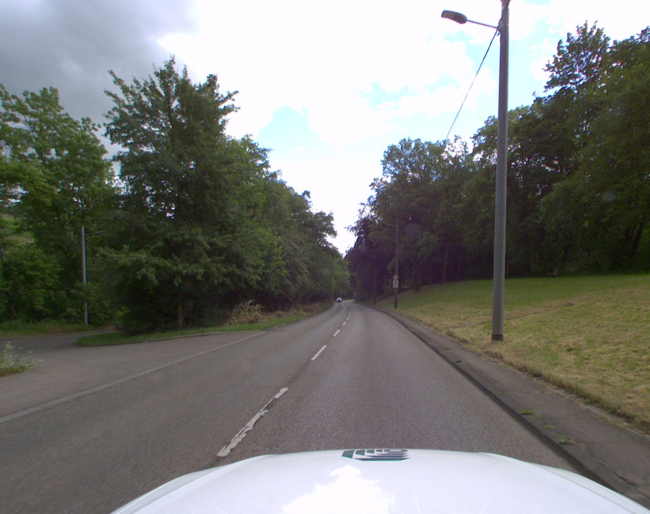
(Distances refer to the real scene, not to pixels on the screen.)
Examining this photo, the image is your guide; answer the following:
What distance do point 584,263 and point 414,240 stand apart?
25.1 metres

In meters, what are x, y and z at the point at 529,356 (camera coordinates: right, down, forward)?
(4.42, 2.10, 8.02)

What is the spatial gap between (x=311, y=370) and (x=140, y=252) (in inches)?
474

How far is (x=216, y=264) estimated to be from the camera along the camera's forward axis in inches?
751

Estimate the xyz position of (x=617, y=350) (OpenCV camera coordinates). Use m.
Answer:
(5.66, 1.77, 7.01)

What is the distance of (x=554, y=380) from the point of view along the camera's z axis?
6.12 m

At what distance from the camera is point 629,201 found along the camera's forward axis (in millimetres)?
23171

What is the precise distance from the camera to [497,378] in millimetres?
6581

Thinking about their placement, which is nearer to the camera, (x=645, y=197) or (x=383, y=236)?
(x=645, y=197)

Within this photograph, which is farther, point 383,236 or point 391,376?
point 383,236

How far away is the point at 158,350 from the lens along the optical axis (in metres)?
13.0

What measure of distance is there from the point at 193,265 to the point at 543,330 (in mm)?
14558

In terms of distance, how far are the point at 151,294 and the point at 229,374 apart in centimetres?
1381

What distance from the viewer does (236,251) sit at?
1933cm

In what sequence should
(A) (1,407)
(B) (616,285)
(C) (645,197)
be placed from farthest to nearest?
1. (C) (645,197)
2. (B) (616,285)
3. (A) (1,407)

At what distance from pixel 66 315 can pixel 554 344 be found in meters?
37.0

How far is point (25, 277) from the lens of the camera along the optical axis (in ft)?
109

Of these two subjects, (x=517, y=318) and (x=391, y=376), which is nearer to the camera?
(x=391, y=376)

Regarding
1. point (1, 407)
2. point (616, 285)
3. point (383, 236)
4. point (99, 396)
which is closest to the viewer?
point (1, 407)

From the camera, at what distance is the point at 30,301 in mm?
34745

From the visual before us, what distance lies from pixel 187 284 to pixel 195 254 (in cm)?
235

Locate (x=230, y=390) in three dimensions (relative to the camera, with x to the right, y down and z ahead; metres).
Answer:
(-1.55, 2.23, 6.78)

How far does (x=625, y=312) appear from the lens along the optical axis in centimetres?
1067
